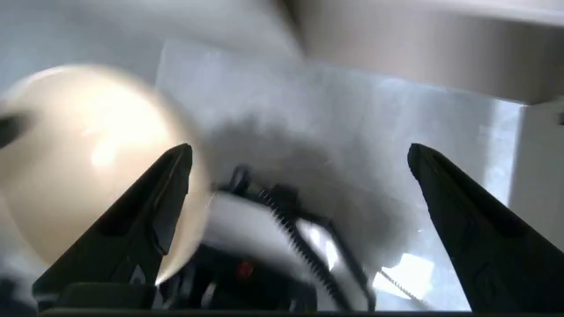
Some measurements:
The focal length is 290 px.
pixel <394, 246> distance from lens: 66.8 cm
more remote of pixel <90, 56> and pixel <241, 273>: Pixel <90, 56>
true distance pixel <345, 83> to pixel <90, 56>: 56.0 cm
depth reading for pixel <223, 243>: 53.5 cm
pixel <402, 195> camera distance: 65.9 cm
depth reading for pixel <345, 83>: 67.5 cm
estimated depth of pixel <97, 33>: 60.4 cm
